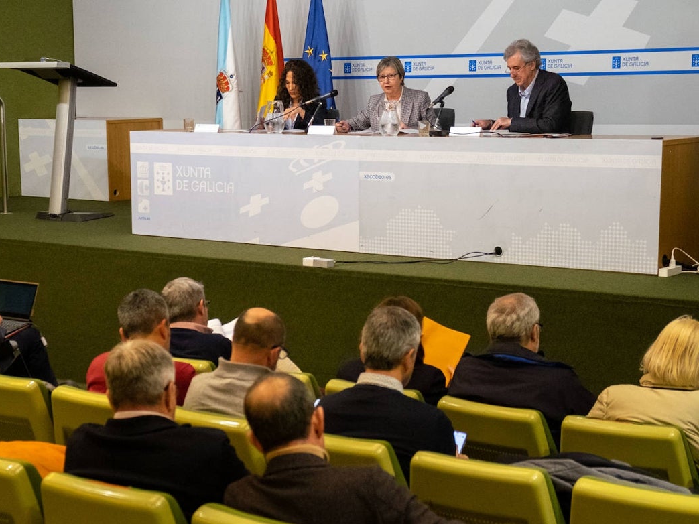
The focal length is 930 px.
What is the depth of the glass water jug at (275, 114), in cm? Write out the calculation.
Edges: (274, 100), (275, 133)
True size ≈ 19.4 cm
Size in pixels = sqrt((275 - 274)^2 + (133 - 100)^2) = 33 px
Depth = focal length * true size / size in pixels = 930 * 19.4 / 33 = 546.7 cm
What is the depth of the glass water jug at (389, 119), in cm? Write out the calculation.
Edges: (386, 99), (386, 135)
True size ≈ 20.1 cm
Size in pixels = 135 - 99 = 36 px
Depth = focal length * true size / size in pixels = 930 * 20.1 / 36 = 519.2 cm
